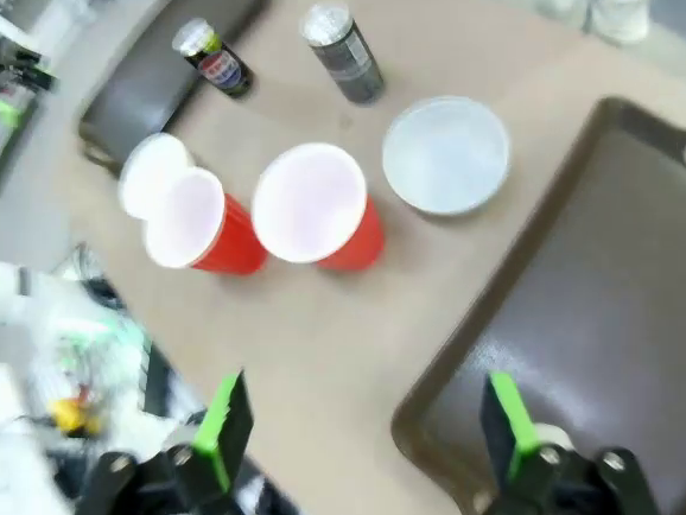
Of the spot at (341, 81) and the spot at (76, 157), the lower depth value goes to the spot at (341, 81).
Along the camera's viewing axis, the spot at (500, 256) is 37.3cm out.
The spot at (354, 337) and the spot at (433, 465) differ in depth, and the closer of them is the spot at (433, 465).
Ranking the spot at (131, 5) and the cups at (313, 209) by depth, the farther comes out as the spot at (131, 5).
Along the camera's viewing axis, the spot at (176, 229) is 40.0cm out.
